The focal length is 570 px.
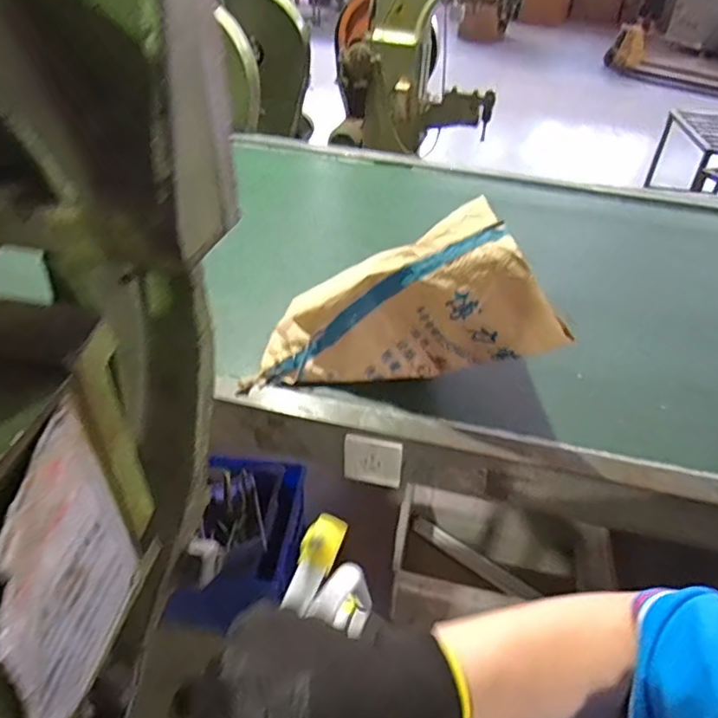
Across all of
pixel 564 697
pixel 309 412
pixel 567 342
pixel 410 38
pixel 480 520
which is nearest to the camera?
pixel 564 697

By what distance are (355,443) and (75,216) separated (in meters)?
0.677

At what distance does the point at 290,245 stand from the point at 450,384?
57.3cm

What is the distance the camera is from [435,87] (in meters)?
2.503

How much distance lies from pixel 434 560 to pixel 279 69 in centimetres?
203.2

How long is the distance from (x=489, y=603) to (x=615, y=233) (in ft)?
3.406

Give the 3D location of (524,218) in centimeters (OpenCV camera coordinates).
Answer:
(49.1, -41.5, 168.9)

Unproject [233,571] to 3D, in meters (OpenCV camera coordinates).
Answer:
(-0.286, 0.485, 1.318)

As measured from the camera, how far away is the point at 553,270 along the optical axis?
5.661ft

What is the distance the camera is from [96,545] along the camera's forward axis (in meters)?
0.213

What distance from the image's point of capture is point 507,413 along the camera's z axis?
39.82 inches

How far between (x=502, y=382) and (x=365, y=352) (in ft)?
0.850

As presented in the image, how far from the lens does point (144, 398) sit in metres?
0.280

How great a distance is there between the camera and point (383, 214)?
145.6 cm

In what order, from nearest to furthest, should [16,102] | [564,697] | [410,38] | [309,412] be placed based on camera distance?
[16,102] → [564,697] → [309,412] → [410,38]

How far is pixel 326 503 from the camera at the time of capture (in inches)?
71.32

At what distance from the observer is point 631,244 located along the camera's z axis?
1.566 m

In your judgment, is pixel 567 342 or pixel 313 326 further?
pixel 313 326

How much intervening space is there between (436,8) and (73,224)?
102.11 inches

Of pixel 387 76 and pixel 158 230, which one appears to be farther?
pixel 387 76

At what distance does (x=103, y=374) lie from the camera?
0.204 metres

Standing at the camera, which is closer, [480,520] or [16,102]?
[16,102]

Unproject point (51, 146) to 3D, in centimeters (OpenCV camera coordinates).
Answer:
(-10.6, -7.3, 20.4)
